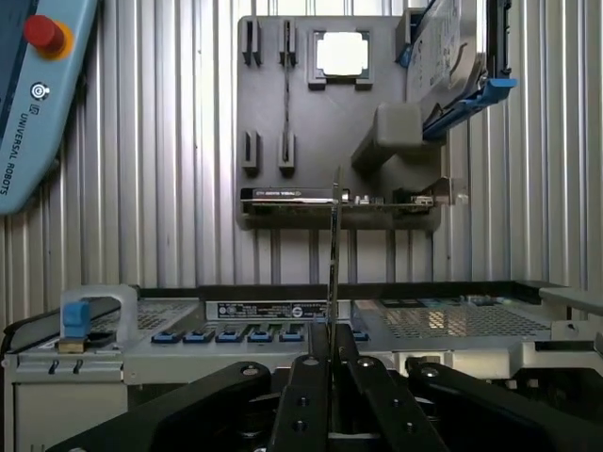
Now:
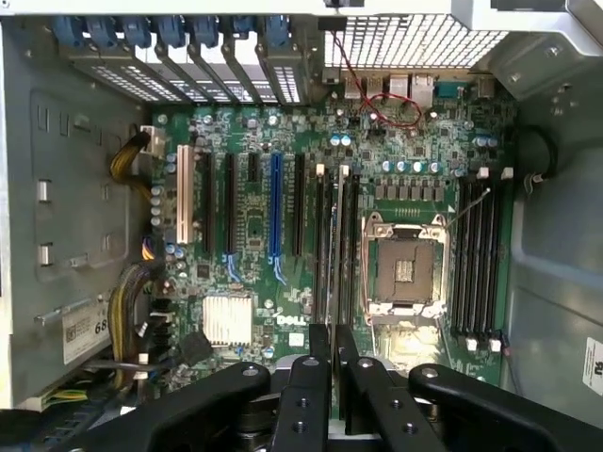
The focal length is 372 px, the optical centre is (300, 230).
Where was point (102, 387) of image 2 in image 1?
out of view
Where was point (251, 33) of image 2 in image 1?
hidden
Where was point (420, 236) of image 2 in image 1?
hidden
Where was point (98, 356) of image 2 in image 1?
out of view
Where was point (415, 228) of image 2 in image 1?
hidden
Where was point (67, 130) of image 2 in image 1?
hidden
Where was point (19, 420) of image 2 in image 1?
out of view
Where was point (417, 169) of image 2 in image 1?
hidden
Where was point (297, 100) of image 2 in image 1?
hidden
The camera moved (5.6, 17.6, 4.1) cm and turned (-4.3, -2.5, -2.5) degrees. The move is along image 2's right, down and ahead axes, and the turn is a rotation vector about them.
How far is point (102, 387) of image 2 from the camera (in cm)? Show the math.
Same point in image 1: out of view, so can't triangulate
Depth ≈ 28.9 cm
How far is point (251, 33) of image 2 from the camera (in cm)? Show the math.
Same point in image 1: hidden, so can't triangulate
Depth ≈ 21.6 cm
